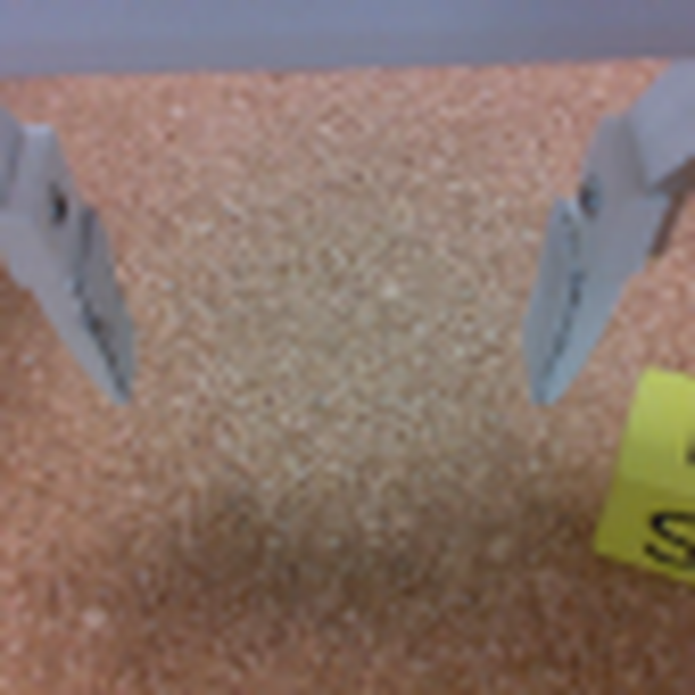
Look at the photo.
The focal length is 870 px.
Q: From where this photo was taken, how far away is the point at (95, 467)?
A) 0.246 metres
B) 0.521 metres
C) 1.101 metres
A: A
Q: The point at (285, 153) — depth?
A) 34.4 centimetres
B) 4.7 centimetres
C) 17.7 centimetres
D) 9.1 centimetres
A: A
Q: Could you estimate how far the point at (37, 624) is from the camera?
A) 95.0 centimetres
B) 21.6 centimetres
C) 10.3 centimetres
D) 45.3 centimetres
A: B
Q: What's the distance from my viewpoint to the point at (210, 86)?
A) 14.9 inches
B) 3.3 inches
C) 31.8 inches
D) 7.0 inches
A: A
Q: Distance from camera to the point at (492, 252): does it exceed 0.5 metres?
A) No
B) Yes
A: A
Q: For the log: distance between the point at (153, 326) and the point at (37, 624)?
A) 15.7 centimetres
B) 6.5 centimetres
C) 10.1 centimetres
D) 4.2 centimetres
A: C
